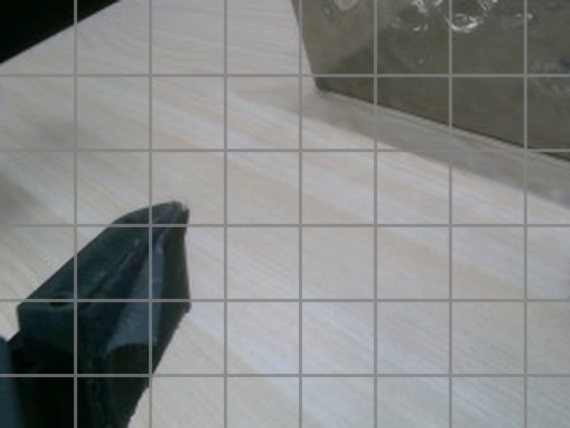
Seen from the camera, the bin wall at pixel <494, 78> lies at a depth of 8 inches.
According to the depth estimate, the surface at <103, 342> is 3 inches from the camera.
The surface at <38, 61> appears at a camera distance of 19 inches.
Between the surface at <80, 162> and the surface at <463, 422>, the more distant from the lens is the surface at <80, 162>.
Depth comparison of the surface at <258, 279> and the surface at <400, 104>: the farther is the surface at <400, 104>.
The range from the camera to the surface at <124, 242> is 3 inches.
